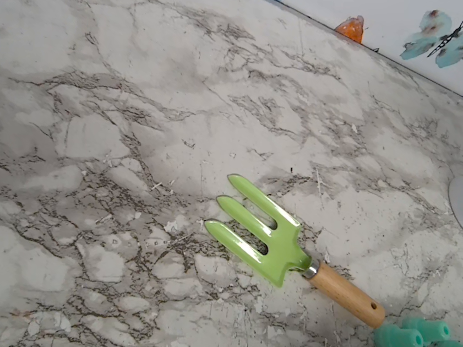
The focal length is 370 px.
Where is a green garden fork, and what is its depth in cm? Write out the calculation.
Position in the image: (282, 256)
Endpoints: (217, 197), (375, 327)
Apparent size = sqrt((375 - 217)^2 + (327 - 197)^2) = 205 px
Physical size ≈ 19.1 cm
Depth = focal length * physical size / apparent size = 370 * 19.1 / 205 = 34.5 cm
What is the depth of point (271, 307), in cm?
33.0
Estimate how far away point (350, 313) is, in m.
0.37
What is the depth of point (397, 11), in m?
0.55
